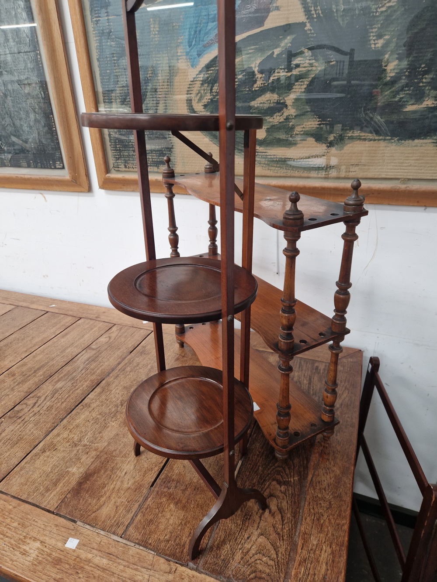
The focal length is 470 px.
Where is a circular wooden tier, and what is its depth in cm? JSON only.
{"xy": [166, 121], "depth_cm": 61.7}
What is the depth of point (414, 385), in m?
1.33
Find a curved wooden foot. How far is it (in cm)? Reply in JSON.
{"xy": [223, 512], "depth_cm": 82.5}
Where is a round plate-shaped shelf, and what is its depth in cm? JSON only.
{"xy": [178, 290], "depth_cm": 81.1}
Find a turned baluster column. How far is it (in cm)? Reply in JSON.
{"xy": [288, 325], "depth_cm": 85.5}
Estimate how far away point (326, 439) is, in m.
1.04
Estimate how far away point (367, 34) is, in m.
1.01
